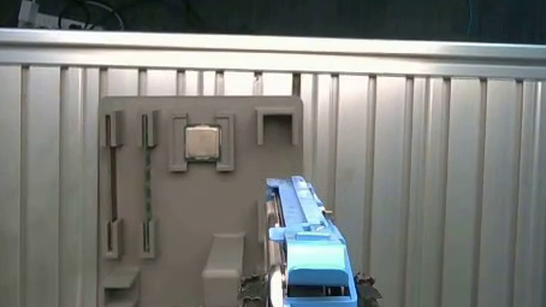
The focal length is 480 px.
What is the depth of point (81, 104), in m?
0.486
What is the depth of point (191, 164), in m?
0.483
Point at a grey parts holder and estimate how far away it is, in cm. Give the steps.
Location: (185, 161)
Endpoints: (200, 98), (200, 305)
Apparent span = 305 − 98 = 207 px
Actual span ≈ 21.4 cm
Depth = focal length × actual span ÷ apparent span = 480 × 21.4 ÷ 207 = 49.6 cm
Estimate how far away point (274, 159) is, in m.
0.488
